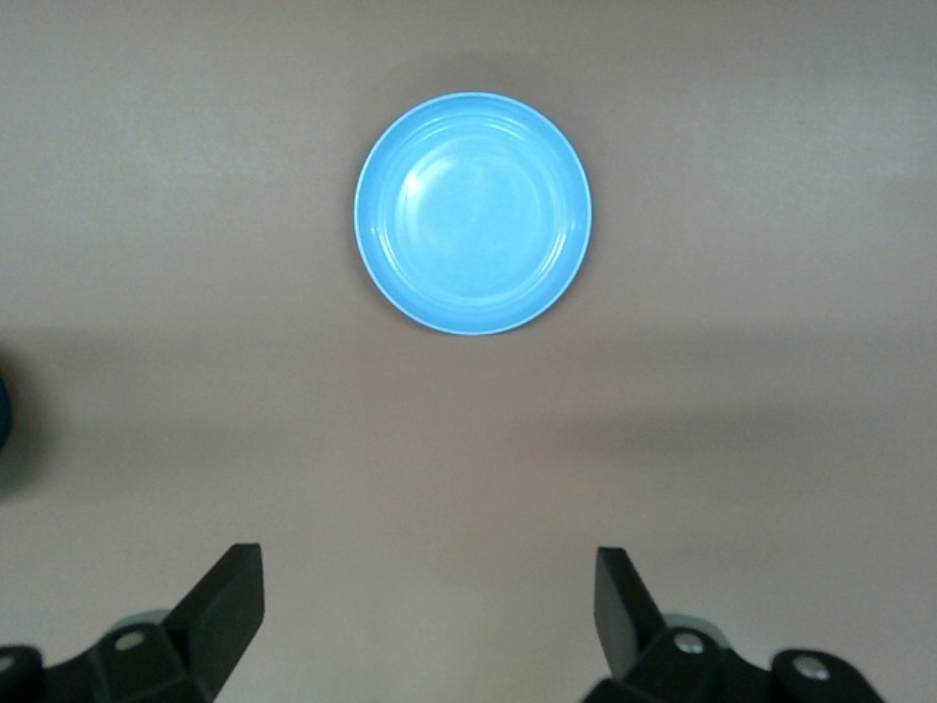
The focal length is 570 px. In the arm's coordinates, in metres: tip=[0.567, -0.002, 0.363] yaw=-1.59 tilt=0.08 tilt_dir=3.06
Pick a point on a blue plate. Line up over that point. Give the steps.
Blue plate: pixel (473, 204)
Where the gripper would land: (457, 344)
Gap right in the image ≈ 0.017 m
Gap up in the image ≈ 0.123 m
Image right, in the arm's axes = (cos(yaw), sin(yaw)) = (cos(-1.59), sin(-1.59)) = (-0.019, -1.000)
Image up, in the arm's axes = (-sin(yaw), cos(yaw)) = (1.000, -0.019)
Move = gap right * image right + gap up * image up = 0.017 * (-0.019, -1.000) + 0.123 * (1.000, -0.019) = (0.123, -0.019) m
Goal = tip + move = (0.567, -0.002) + (0.123, -0.019) = (0.690, -0.021) m
Length of the move = sqrt(0.123^2 + (-0.019)^2) = 0.124 m
Already lined up (within 0.02 m)? 0.124 >= 0.02, so no
